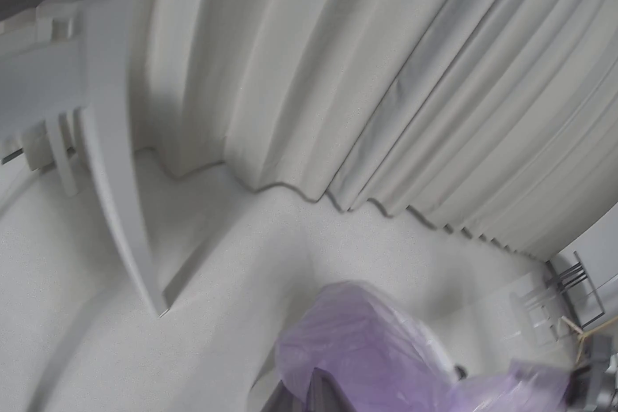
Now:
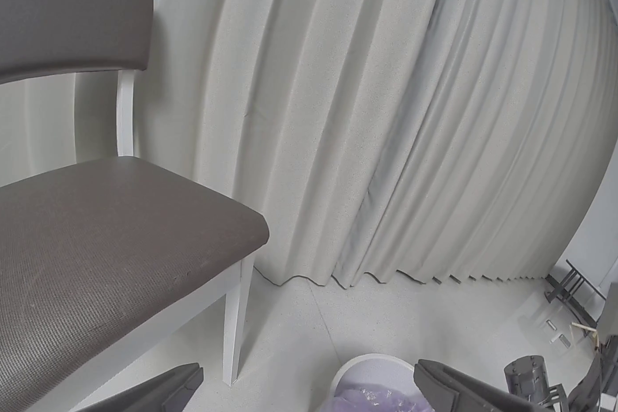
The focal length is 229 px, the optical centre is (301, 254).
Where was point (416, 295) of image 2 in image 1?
[424, 239]
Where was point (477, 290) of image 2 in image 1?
[484, 251]
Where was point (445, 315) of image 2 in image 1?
[452, 269]
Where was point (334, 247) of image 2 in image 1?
[337, 149]
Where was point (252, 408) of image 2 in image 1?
[183, 354]
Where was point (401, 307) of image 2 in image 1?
[405, 248]
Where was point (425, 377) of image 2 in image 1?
on the gripper
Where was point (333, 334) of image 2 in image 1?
[315, 266]
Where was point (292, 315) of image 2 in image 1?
[264, 232]
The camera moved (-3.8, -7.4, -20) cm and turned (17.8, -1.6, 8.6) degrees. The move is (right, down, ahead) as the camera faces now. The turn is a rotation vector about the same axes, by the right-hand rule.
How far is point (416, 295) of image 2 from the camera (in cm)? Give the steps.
Same point in image 1: (424, 239)
Lens distortion: too large to triangulate
Depth by eye ≈ 102.2 cm
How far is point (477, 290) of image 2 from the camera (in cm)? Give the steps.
Same point in image 1: (484, 251)
Lens distortion: too large to triangulate
Depth by eye ≈ 124.4 cm
